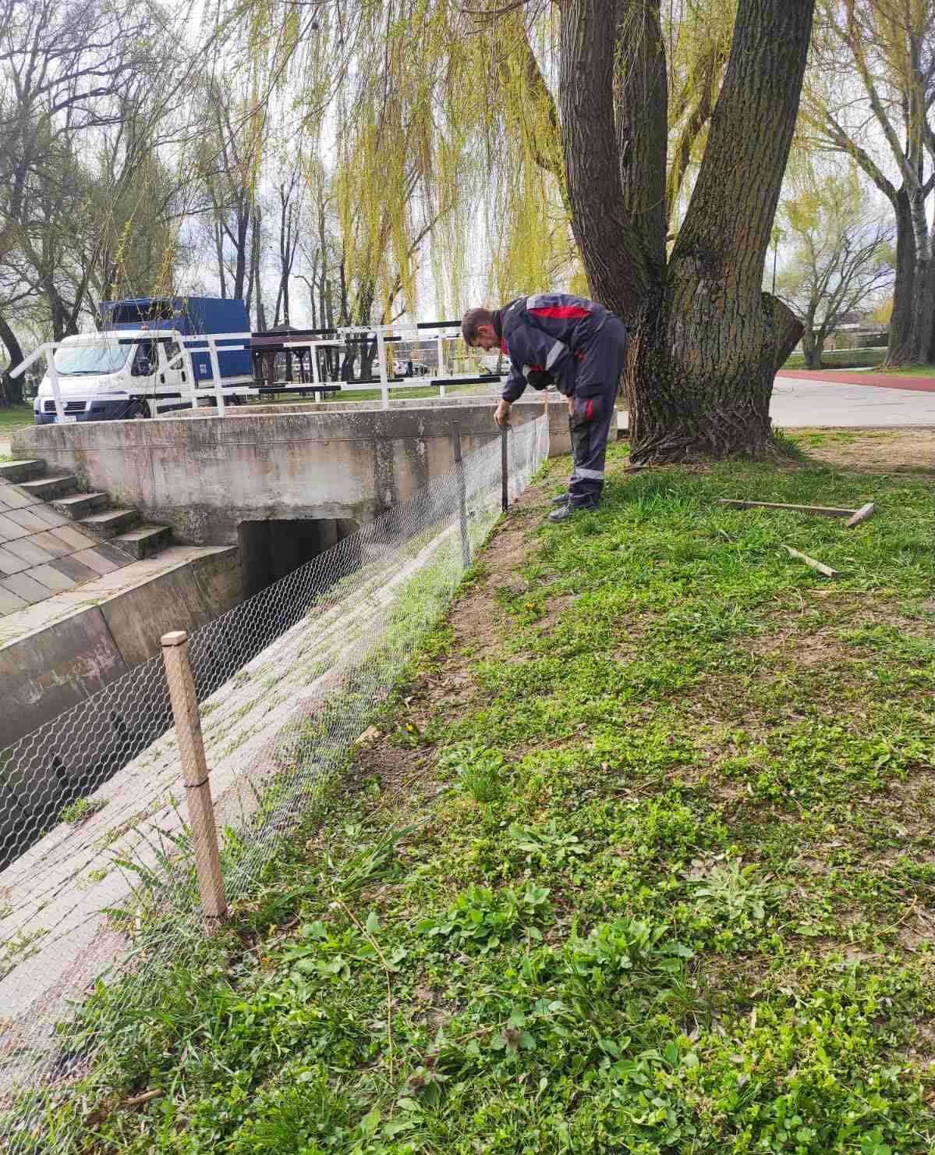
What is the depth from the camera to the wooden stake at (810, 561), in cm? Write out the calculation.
Edges: (783, 548), (837, 576)
Real size across the view ≈ 33.2 cm
Size in pixels = √((837 - 783)² + (576 - 548)²) = 61 px
Focal length ≈ 780 px
Depth = focal length × real size / size in pixels = 780 × 33.2 / 61 = 424.5 cm
